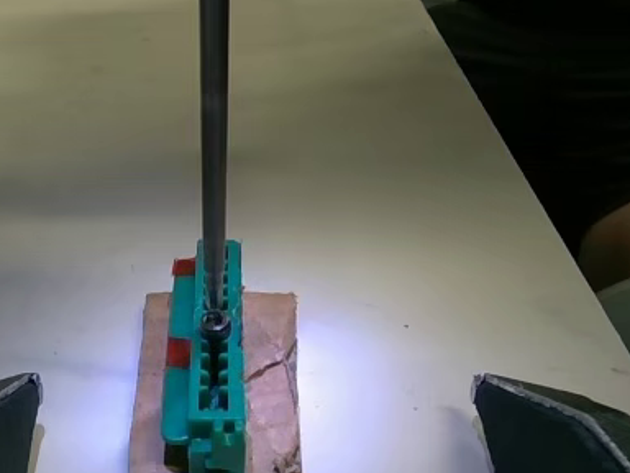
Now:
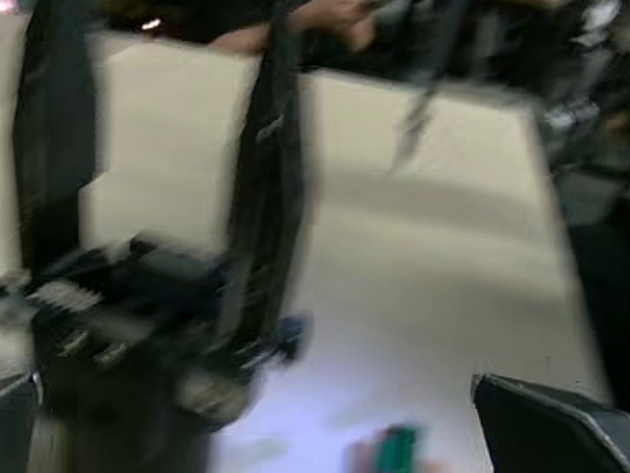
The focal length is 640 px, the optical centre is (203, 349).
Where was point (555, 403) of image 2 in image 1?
on the gripper
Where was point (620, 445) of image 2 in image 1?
on the gripper
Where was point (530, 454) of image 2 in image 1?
on the gripper
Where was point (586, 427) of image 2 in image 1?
on the gripper
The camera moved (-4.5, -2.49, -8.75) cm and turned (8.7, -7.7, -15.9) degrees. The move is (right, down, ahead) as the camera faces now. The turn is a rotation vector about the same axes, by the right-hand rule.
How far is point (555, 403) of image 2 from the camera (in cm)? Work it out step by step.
In image 1: it moves with the camera, so can't triangulate
Estimated depth: about 8.1 cm
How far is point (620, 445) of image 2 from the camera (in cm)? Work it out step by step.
In image 1: it moves with the camera, so can't triangulate
Estimated depth: about 7.0 cm
